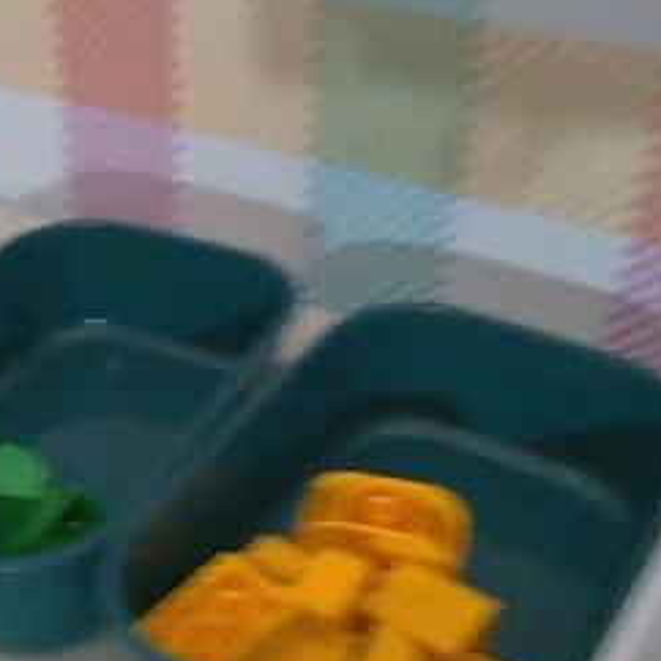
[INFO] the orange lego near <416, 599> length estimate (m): 0.042
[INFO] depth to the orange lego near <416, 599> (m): 0.396
